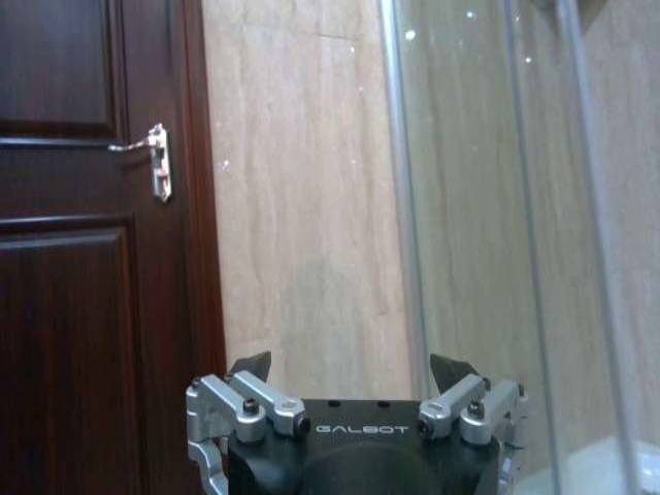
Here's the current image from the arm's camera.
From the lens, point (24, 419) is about 73.2 cm away.
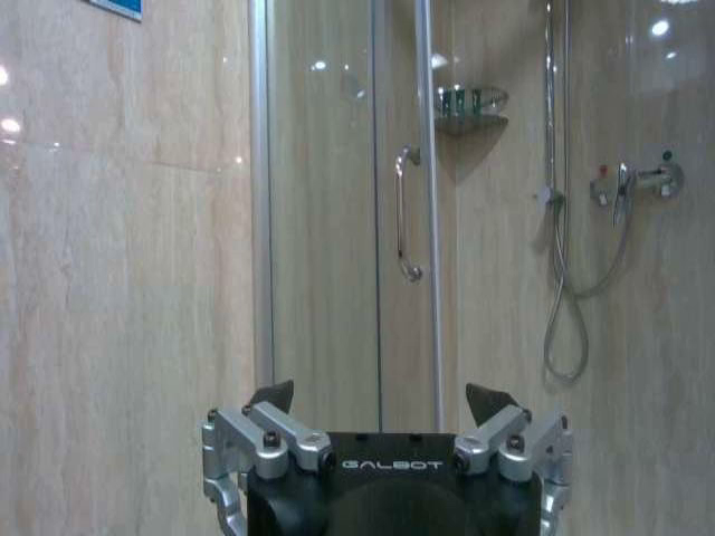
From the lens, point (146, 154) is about 73.3 cm away.
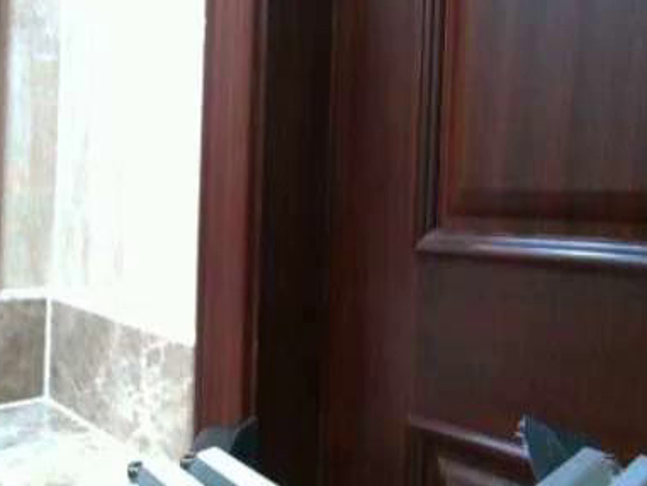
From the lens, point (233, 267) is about 55.6 cm away.
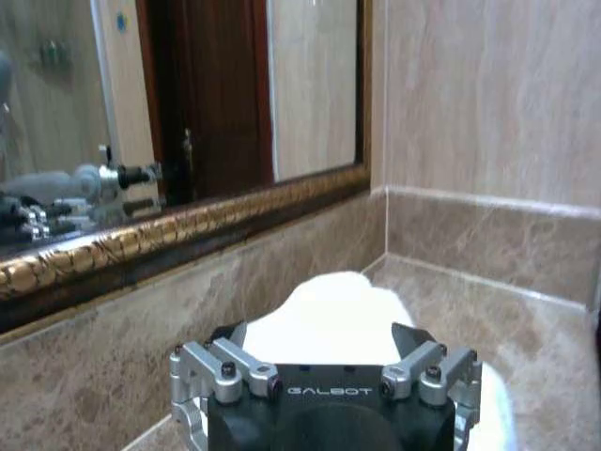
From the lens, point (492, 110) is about 55.5 cm away.
